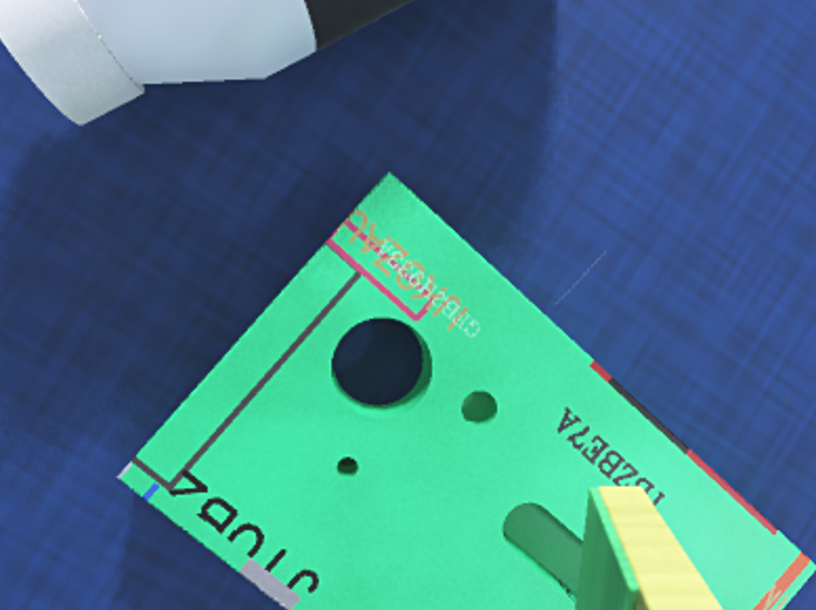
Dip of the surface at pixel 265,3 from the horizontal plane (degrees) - 53 deg
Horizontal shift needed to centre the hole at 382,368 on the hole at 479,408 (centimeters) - 2.2cm
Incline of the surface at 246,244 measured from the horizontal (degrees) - 0 deg
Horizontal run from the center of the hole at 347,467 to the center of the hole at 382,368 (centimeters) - 2.2cm
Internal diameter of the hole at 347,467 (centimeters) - 0.4cm
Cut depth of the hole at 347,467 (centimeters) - 0.9cm
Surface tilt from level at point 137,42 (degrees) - 57 deg
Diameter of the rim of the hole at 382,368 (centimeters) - 2.1cm
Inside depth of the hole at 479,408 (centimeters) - 0.5cm
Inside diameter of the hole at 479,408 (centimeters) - 0.8cm
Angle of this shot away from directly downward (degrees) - 6 deg
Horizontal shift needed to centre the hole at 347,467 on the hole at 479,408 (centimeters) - 3.0cm
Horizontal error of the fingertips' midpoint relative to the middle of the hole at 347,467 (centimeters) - 1.2cm
